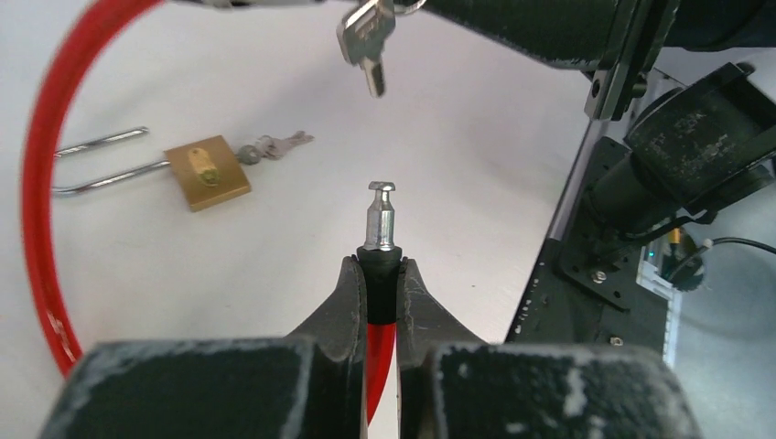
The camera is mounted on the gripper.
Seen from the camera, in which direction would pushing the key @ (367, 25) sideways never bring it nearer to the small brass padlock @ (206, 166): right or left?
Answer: right
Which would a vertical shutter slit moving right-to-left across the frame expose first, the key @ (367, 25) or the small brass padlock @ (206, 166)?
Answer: the key
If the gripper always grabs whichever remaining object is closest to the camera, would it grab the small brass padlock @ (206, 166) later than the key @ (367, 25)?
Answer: yes
